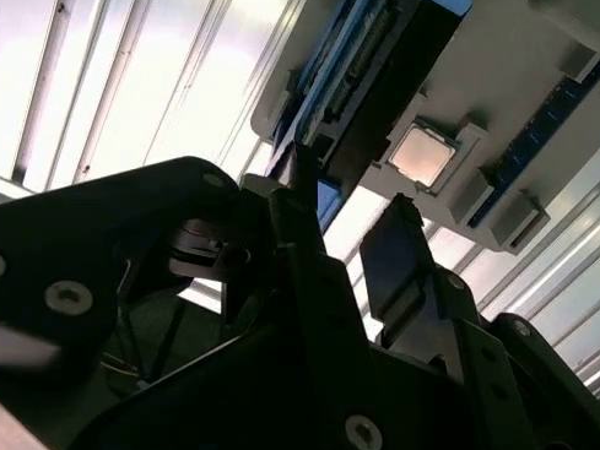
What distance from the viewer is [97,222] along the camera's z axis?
0.274ft

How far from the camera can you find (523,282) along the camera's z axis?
37.8cm

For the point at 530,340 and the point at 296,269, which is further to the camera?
the point at 530,340

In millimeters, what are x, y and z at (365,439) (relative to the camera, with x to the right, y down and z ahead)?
(9, 28, 64)

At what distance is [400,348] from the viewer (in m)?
0.118

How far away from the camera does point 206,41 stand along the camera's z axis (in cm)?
29.7

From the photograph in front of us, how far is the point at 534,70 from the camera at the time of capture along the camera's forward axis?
0.934ft

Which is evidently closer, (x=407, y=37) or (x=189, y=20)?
(x=407, y=37)

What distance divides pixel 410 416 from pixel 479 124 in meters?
0.262

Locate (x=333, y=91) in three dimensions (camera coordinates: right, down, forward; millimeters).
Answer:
(11, -43, 155)

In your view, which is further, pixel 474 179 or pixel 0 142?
pixel 0 142

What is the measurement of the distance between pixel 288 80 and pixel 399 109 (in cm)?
15.7

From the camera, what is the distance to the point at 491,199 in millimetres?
307

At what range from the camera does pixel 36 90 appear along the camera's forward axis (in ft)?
1.057

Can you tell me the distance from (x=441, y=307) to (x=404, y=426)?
0.126 ft

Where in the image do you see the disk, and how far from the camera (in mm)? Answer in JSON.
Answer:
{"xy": [371, 49], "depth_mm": 146}

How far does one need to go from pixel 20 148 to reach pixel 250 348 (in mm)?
335

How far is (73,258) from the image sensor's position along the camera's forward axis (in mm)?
75
